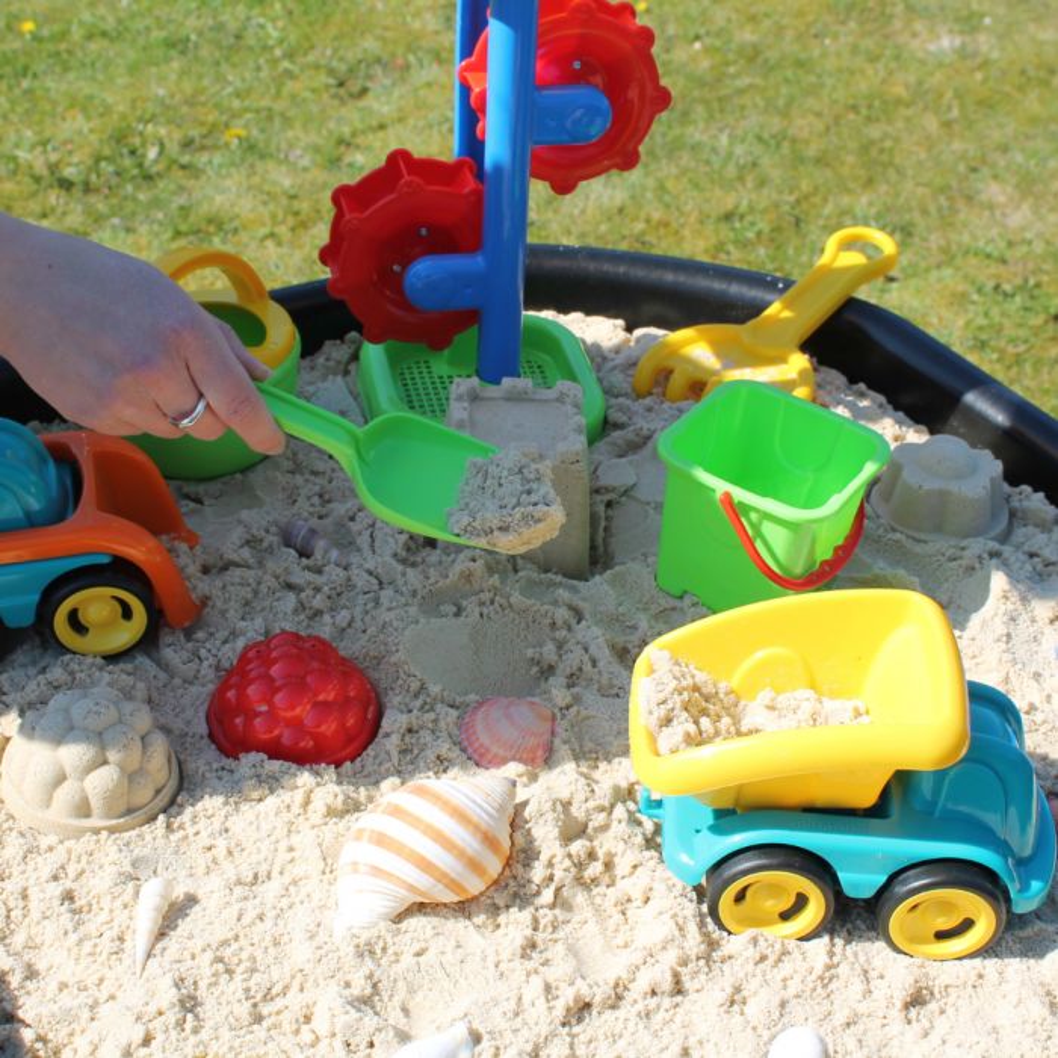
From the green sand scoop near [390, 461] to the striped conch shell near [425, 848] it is 244 millimeters.
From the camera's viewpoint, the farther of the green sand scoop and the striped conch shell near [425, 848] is the green sand scoop.
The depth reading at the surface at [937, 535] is 1032 millimeters.
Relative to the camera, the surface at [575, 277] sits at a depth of 1244 millimeters.
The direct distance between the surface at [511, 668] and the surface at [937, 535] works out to 306 millimeters.
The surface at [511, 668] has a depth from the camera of 934 millimeters.
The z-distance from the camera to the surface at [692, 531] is 952 millimeters.
